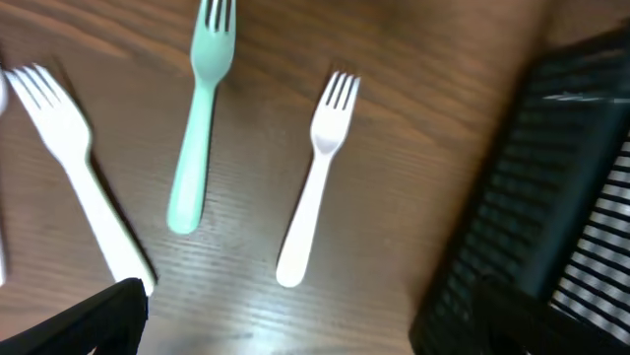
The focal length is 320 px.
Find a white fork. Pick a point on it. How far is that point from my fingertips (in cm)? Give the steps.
Where the fingertips would meet: pixel (314, 291), depth: about 9.5 cm
White fork: pixel (317, 177), depth: about 23.4 cm
Ahead = object depth - fingertip depth = 23.4 - 9.5 = 13.9 cm
Right of the fingertips: about 0.1 cm
Down from the fingertips: about -3.4 cm
Distance = sqrt(ahead^2 + right^2 + down^2) = sqrt(13.9^2 + 0.1^2 + (-3.4)^2) = 14.3 cm
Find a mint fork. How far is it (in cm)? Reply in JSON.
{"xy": [197, 128], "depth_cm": 20.9}
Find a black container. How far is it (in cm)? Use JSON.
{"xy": [533, 197], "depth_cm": 20.5}
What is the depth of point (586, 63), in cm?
19.8
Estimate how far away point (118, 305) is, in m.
0.082
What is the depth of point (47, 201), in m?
0.208
